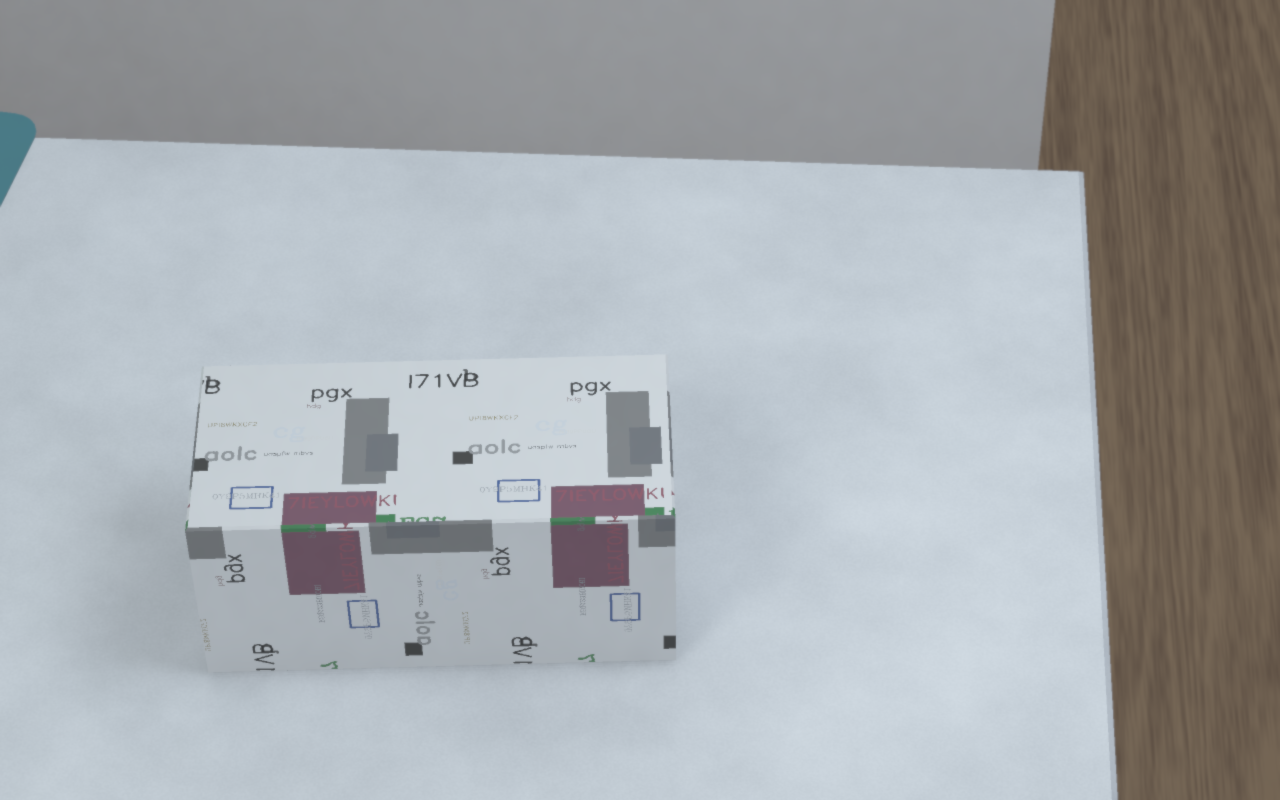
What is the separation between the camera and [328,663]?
976 mm

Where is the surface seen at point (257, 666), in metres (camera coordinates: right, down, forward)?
(-0.117, 0.082, 0.976)

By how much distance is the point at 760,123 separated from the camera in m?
1.510

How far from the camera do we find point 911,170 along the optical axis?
44.92 inches

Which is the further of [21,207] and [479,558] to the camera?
[21,207]

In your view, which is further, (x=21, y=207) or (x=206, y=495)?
(x=21, y=207)

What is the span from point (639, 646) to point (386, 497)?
0.309ft

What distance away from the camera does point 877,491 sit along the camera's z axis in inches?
40.52

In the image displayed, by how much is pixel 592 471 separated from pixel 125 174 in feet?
0.920

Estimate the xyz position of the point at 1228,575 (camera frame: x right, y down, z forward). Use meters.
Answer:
(0.387, 0.115, 2.095)

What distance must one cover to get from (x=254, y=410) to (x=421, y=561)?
72mm

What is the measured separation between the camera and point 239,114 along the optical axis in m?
1.526

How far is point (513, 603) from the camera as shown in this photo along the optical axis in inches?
37.73

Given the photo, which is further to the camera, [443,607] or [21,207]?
[21,207]

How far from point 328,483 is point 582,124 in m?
0.597

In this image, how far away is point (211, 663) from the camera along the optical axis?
974mm

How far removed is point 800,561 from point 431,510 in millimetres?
134

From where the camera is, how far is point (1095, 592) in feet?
3.272

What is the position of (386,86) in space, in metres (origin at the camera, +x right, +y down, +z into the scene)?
(-0.120, -0.148, 1.508)

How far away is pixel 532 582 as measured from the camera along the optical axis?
0.952 m

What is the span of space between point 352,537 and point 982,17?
0.613 meters
